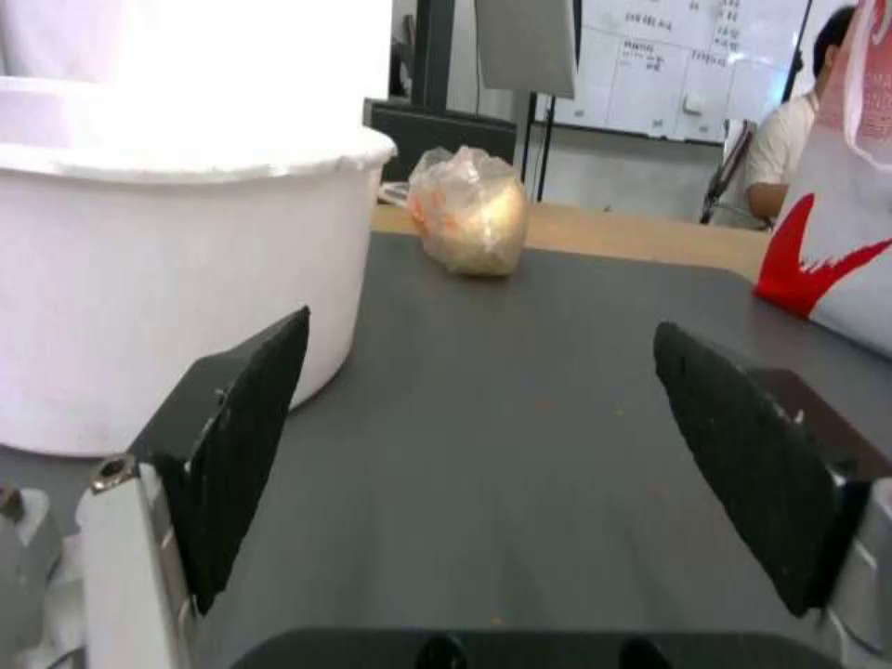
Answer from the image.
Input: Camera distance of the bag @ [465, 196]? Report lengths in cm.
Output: Roughly 36.2 cm
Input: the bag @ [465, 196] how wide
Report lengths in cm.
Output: Roughly 10.2 cm
